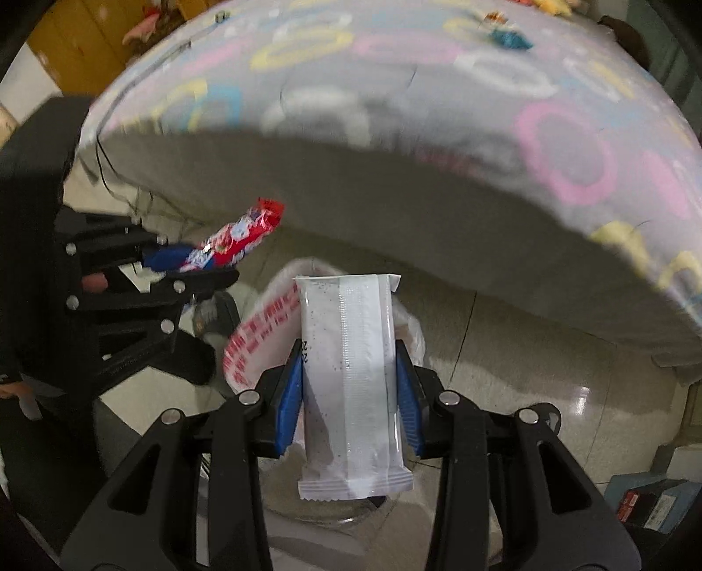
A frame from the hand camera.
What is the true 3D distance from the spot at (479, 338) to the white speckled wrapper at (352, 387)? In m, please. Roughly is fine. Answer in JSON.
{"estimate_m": 0.51}

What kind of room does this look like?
A bedroom

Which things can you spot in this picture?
There are black gripper jaws with blue pads, a white wrapper, a red wrapper, a bin lined with a red-and-white bag, a bed with a ring-patterned cover, and some dark footwear on the floor.

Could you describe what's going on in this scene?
A black gripper with blue pads is holding a whitish wrapper above a bin lined with a plastic bag, while a second gripper on the left holds a red wrapper. Behind them is a bed with a grey cover patterned with pastel rings, standing on a tiled floor.

